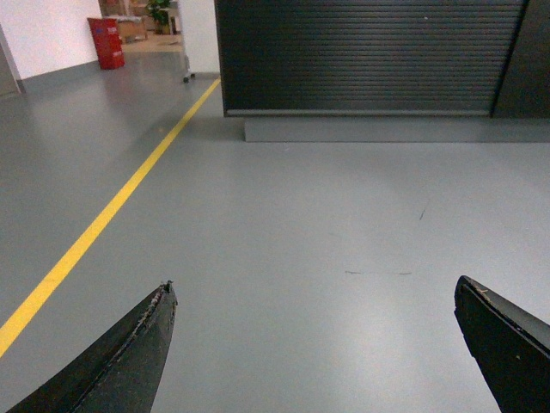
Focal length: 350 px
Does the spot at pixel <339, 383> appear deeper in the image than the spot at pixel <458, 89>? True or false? False.
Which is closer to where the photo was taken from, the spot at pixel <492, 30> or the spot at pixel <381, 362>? The spot at pixel <381, 362>.
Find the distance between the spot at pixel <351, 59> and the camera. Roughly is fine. Approx. 154 centimetres.
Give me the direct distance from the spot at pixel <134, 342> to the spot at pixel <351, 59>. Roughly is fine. Approx. 167 centimetres.
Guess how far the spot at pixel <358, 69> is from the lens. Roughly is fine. Approx. 156 centimetres.
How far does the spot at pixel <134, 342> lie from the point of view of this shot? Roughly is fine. Approx. 8 centimetres.
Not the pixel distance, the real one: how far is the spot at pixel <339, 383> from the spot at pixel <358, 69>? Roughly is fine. Approx. 135 centimetres.
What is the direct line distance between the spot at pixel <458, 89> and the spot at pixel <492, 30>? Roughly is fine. Approx. 26 centimetres.
